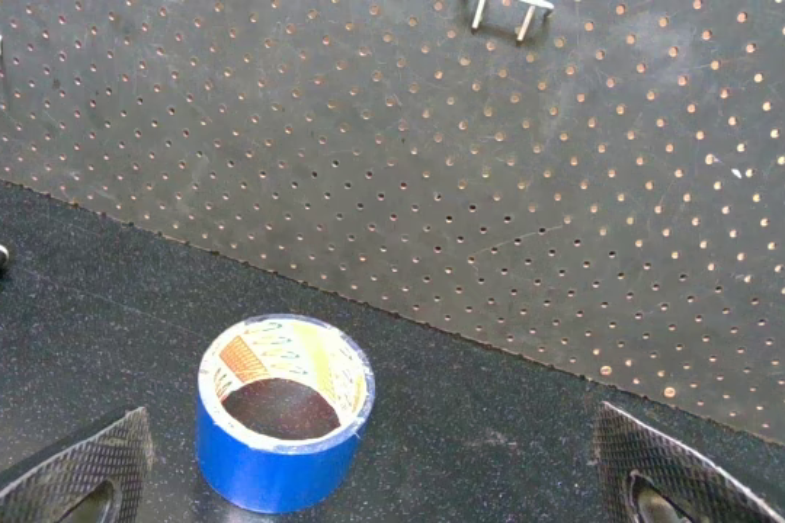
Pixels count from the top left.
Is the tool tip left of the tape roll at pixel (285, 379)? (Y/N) N.
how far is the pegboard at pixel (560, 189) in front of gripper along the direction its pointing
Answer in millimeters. 235 millimeters.
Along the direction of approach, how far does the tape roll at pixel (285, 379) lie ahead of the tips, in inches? 6.2 inches.
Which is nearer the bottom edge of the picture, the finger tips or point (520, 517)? Point (520, 517).
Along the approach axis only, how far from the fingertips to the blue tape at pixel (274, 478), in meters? 0.070 meters.
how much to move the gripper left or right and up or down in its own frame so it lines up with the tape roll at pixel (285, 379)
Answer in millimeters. Left by 58 millimeters and down by 133 millimeters.
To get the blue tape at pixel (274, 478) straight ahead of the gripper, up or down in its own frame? Down.
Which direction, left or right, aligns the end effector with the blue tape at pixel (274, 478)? Left.
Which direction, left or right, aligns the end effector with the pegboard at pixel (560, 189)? Right.
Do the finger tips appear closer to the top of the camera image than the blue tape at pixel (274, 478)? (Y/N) Y.
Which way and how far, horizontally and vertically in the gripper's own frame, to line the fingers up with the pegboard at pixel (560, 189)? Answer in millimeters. Right by 121 millimeters and down by 32 millimeters.
